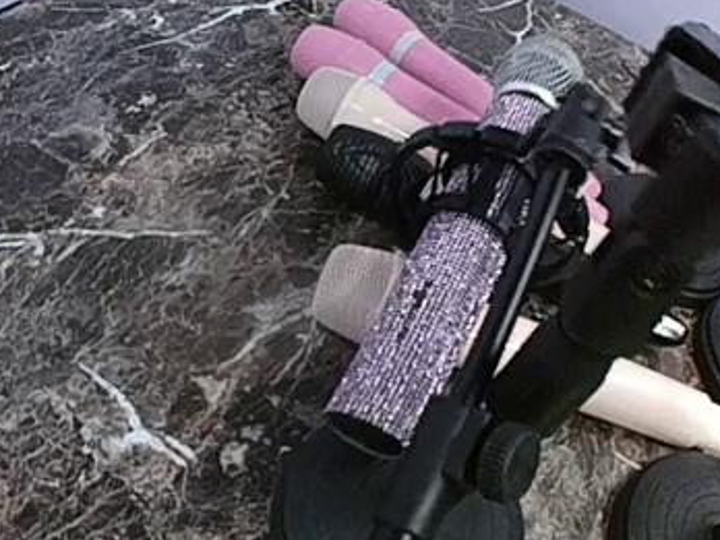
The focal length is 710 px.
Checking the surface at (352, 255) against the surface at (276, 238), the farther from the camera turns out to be the surface at (276, 238).
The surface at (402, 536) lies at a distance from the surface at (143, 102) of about 0.352 meters.
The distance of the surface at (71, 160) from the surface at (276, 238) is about 0.131 meters.
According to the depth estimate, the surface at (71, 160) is 0.389 meters from the camera.
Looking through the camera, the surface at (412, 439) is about 0.189 meters away.
